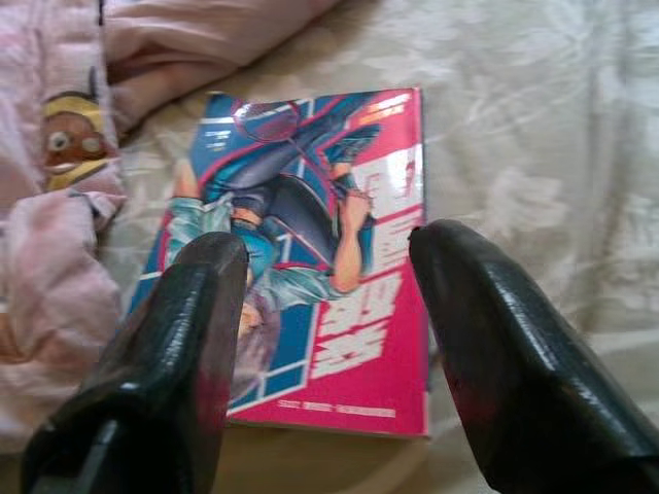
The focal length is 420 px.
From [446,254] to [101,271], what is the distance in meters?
0.175

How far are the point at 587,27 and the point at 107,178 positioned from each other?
0.339 metres

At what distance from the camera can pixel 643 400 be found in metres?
0.156

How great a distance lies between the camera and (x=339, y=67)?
310mm

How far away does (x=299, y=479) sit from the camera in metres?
0.176

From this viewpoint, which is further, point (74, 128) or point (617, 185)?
point (74, 128)

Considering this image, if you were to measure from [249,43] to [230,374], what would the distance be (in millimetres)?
296

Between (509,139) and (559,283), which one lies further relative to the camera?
(509,139)

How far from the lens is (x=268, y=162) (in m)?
0.255

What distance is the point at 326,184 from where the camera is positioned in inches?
9.27

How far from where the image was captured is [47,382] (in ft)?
0.587

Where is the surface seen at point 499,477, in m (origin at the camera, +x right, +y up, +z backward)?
(0.029, -0.039, -0.068)

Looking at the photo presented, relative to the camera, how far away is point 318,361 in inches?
7.05

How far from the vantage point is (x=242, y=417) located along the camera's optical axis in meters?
0.172

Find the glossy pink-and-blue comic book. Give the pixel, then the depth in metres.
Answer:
(310, 268), 0.207 metres

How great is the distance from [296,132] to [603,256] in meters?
0.184

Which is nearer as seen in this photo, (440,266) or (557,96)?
(440,266)

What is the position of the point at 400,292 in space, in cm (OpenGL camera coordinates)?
(3.4, -2.3, -18.9)
